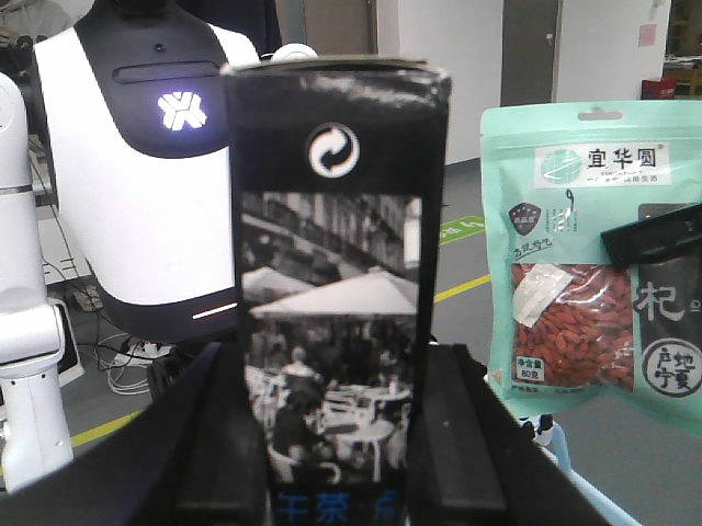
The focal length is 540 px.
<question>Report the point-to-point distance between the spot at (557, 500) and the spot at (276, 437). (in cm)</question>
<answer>~4.3 centimetres</answer>
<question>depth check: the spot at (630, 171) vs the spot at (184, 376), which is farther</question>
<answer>the spot at (630, 171)</answer>
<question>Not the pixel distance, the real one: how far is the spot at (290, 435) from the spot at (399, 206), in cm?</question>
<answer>~4.2 centimetres</answer>
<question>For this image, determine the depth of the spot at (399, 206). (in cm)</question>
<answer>~8.1 centimetres</answer>
